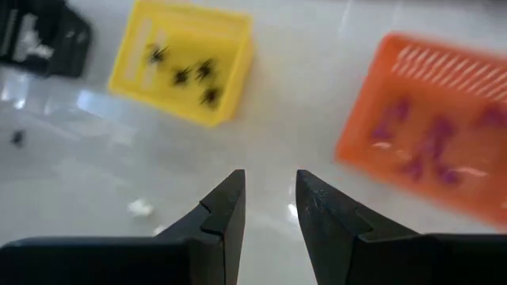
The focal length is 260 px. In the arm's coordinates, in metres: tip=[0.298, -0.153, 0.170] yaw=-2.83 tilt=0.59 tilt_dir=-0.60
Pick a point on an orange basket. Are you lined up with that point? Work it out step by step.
Orange basket: at (423, 138)
Going straight down, the gripper lands at: (325, 174)
Error right in the image ≈ 0.090 m
Error up in the image ≈ 0.034 m
Image right, in the arm's axes = (cos(yaw), sin(yaw)) = (cos(-2.83), sin(-2.83)) = (-0.952, -0.307)
Image up, in the arm's axes = (-sin(yaw), cos(yaw)) = (0.307, -0.952)
Move = error right × image right + error up × image up = 0.090 × (-0.952, -0.307) + 0.034 × (0.307, -0.952) = (-0.075, -0.060) m
New position = tip + move = (0.298, -0.153) + (-0.075, -0.060) = (0.223, -0.213) m
Length of the move = √((-0.075)² + (-0.060)²) = 0.096 m
Lined up (within 0.02 m)? 0.096 ≥ 0.02, so no
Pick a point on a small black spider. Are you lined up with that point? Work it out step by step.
Small black spider: at (182, 74)
Going straight down, the gripper lands at: (325, 174)
Error right in the image ≈ -0.170 m
Error up in the image ≈ 0.125 m
Image right, in the arm's axes = (cos(yaw), sin(yaw)) = (cos(-2.83), sin(-2.83)) = (-0.952, -0.307)
Image up, in the arm's axes = (-sin(yaw), cos(yaw)) = (0.307, -0.952)
Move = error right × image right + error up × image up = -0.170 × (-0.952, -0.307) + 0.125 × (0.307, -0.952) = (0.200, -0.067) m
New position = tip + move = (0.298, -0.153) + (0.200, -0.067) = (0.498, -0.220) m
Length of the move = √(0.200² + (-0.067)²) = 0.211 m
Lined up (within 0.02 m)? 0.211 ≥ 0.02, so no
